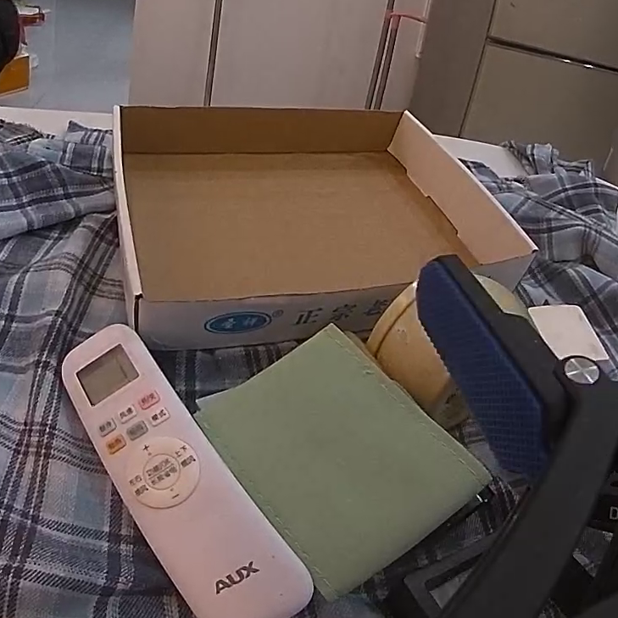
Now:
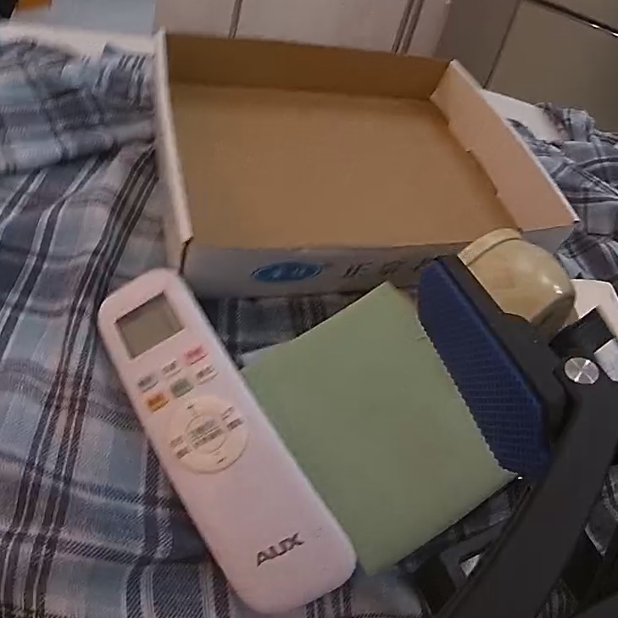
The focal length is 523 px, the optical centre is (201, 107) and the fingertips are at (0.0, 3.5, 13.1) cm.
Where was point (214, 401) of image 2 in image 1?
[168, 442]
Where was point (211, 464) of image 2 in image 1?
[166, 499]
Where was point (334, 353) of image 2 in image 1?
[281, 394]
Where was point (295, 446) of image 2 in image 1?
[247, 481]
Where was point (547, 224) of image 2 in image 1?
[505, 256]
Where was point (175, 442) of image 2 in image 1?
[133, 481]
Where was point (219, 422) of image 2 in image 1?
[173, 461]
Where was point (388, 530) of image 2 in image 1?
[346, 556]
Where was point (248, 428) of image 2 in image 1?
[201, 465]
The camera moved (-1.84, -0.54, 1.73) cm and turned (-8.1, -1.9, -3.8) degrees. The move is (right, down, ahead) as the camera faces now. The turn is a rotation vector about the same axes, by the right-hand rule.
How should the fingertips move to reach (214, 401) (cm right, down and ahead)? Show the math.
In image 1: (168, 442)
Lens distortion: too large to triangulate
Estimated depth ≈ 16.2 cm
Right of the camera ≈ 0.4 cm
Down from the camera ≈ 10.3 cm
From the fingertips = (right, down, depth) - fingertips = (0.4, 10.3, 16.2) - (0.0, 3.5, 13.1) = (0.4, 6.8, 3.1) cm
Between the fingers? no
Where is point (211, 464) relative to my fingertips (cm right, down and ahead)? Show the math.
In image 1: (166, 499)
Lens distortion: too large to triangulate
Estimated depth ≈ 14.6 cm
Right of the camera ≈ 0.3 cm
Down from the camera ≈ 12.0 cm
From the fingertips = (right, down, depth) - fingertips = (0.3, 12.0, 14.6) - (0.0, 3.5, 13.1) = (0.3, 8.5, 1.5) cm
Between the fingers? no
